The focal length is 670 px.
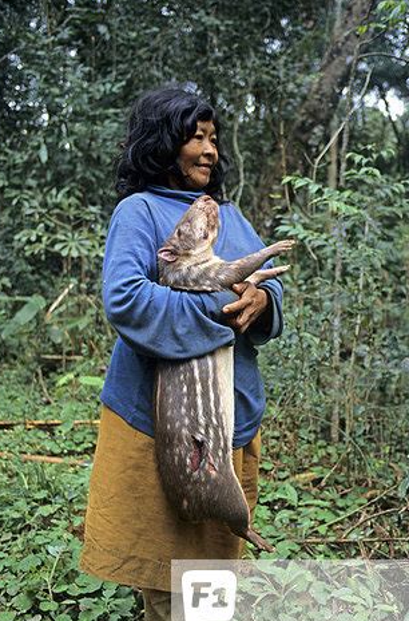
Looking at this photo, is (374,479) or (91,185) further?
(91,185)

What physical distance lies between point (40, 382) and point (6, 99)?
376 centimetres

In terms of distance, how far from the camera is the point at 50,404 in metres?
5.05

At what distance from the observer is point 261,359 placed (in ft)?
14.9

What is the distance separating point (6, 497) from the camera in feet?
11.2

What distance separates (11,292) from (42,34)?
8.55 ft

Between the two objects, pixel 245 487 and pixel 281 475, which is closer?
pixel 245 487

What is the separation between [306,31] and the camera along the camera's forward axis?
27.0 ft

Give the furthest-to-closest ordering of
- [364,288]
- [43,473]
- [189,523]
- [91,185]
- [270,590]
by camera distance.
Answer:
1. [91,185]
2. [364,288]
3. [43,473]
4. [270,590]
5. [189,523]

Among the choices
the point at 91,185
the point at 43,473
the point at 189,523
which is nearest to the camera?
the point at 189,523

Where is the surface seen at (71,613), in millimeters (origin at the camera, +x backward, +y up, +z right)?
(-2632, -1192, -524)

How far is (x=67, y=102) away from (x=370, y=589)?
5.17 m

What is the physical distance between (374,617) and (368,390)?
1827 mm

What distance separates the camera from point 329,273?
456 cm

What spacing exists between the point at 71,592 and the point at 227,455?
1.19m

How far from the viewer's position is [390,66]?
41.6 ft

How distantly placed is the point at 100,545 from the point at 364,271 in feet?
8.08

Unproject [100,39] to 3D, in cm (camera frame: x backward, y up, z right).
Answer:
(-749, 296, -113)

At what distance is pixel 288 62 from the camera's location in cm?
746

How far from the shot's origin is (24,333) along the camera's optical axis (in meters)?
6.04

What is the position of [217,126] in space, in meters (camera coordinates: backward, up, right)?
(-2.13, 0.58, 0.04)

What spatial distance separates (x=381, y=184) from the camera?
4092 millimetres

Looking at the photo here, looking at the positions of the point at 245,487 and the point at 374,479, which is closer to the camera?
the point at 245,487
